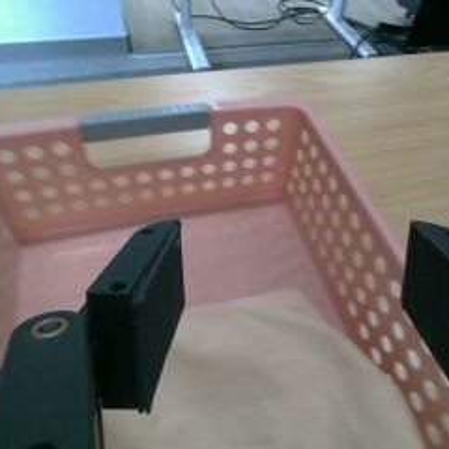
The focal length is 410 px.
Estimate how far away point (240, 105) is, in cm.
25.9
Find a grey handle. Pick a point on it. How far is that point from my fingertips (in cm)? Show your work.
Where the fingertips would meet: at (296, 247), depth ≈ 11.2 cm
Grey handle: at (146, 122), depth ≈ 24.4 cm
Forward = object depth - fingertip depth = 24.4 - 11.2 = 13.2 cm
Right of the fingertips ≈ -7.8 cm
Down from the fingertips ≈ -6.8 cm
Straight-line distance = √(forward² + right² + down²) = √(13.2² + (-7.8)² + (-6.8)²) = 16.8 cm
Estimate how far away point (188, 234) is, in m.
0.287
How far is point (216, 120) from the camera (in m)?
0.257
